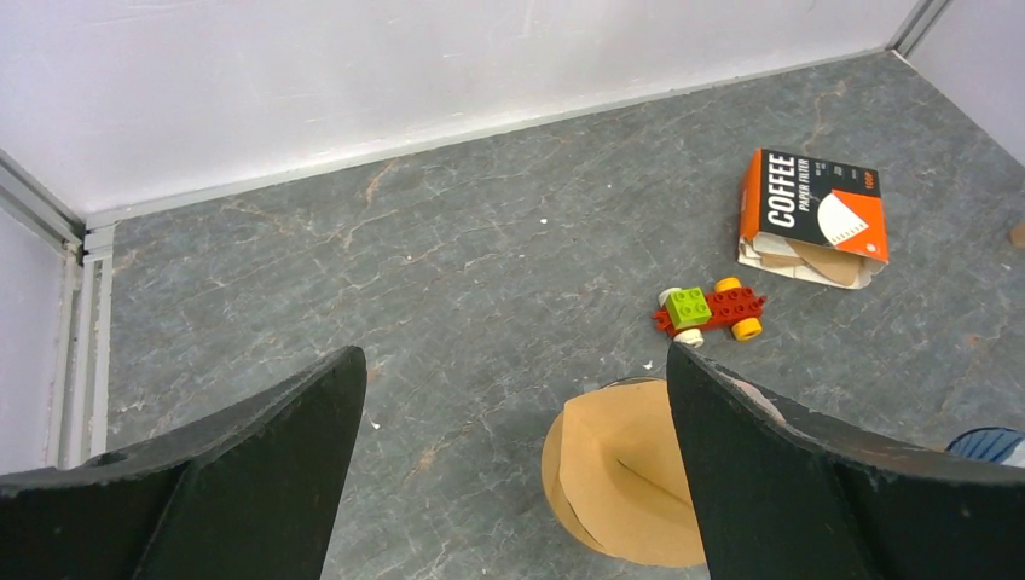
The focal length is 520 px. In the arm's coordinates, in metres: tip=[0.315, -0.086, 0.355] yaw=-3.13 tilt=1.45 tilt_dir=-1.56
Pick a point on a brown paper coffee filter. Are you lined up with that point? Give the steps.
Brown paper coffee filter: at (617, 494)
Going straight down, the gripper lands at: (509, 532)
Gap right in the picture ≈ 0.068 m
Gap up in the picture ≈ 0.004 m
Picture right, in the arm's axes = (cos(yaw), sin(yaw)) = (cos(-3.13), sin(-3.13)) = (-1.000, -0.012)
Picture up, in the arm's axes = (-sin(yaw), cos(yaw)) = (0.012, -1.000)
Move = gap right × picture right + gap up × picture up = 0.068 × (-1.000, -0.012) + 0.004 × (0.012, -1.000) = (-0.068, -0.005) m
New position = tip + move = (0.315, -0.086) + (-0.068, -0.005) = (0.247, -0.091) m
Length of the move = √((-0.068)² + (-0.005)²) = 0.068 m
Lined up (within 0.02 m)? 0.068 ≥ 0.02, so no
